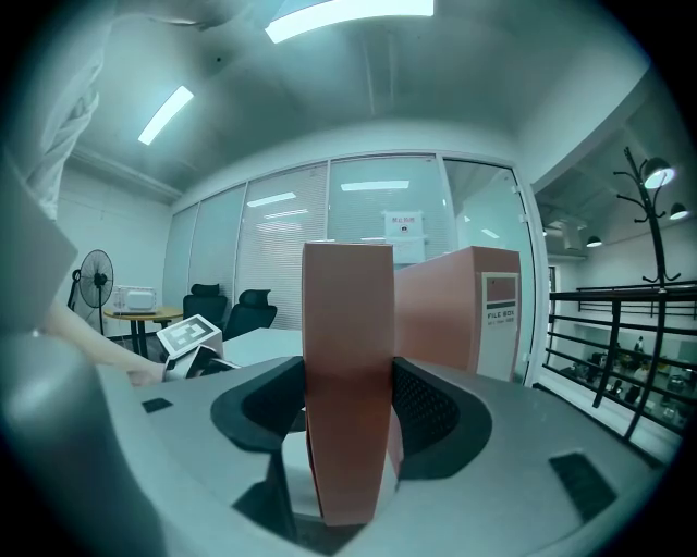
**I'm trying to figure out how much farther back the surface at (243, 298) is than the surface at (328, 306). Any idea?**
125.7 centimeters

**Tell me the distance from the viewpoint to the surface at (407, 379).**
7.3 centimeters

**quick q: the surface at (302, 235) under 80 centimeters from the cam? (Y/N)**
N

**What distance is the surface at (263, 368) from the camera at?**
6.7 centimeters

